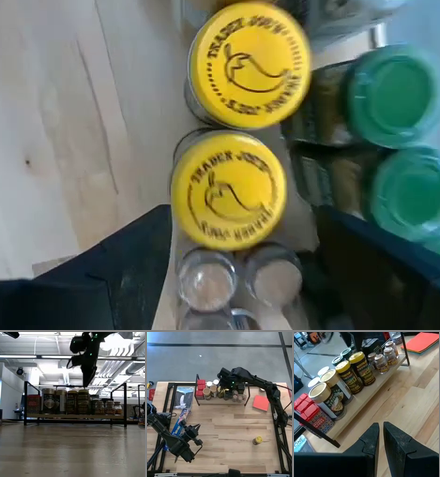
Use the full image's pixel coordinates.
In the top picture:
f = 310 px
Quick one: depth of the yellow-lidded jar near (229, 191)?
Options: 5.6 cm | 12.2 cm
12.2 cm
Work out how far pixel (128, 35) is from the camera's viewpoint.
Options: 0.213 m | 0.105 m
0.213 m
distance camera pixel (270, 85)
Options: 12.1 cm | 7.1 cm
12.1 cm
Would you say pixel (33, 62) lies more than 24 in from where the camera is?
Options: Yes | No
No
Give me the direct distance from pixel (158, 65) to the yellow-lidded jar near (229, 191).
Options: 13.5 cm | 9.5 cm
13.5 cm
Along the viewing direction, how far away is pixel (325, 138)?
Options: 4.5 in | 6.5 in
6.5 in
